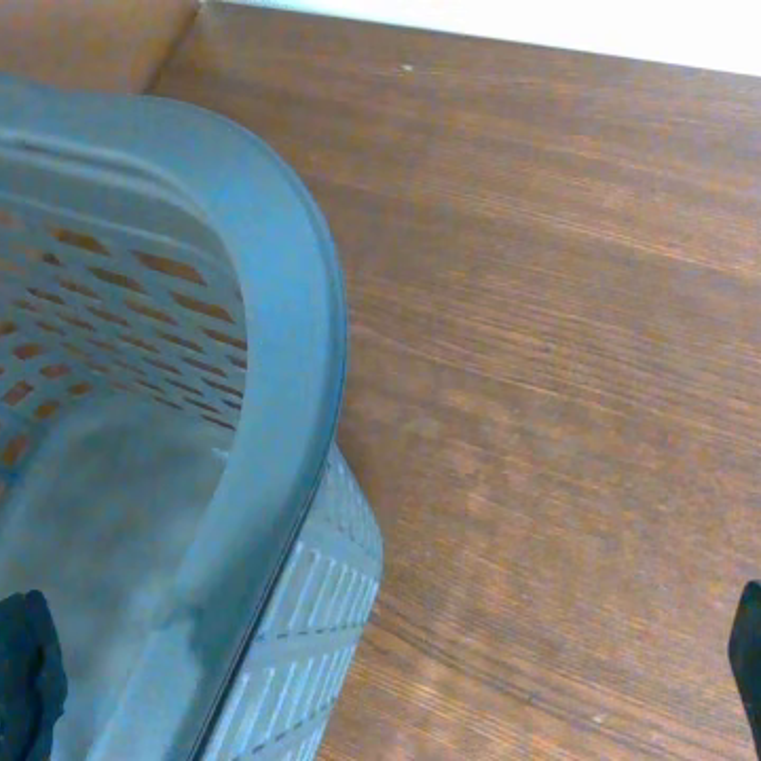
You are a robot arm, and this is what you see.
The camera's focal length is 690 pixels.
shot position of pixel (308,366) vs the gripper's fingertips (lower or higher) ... higher
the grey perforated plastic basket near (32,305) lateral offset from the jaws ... left by 165 mm
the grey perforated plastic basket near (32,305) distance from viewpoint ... 306 mm
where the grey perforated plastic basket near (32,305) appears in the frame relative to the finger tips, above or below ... above
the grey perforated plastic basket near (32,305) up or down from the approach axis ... down
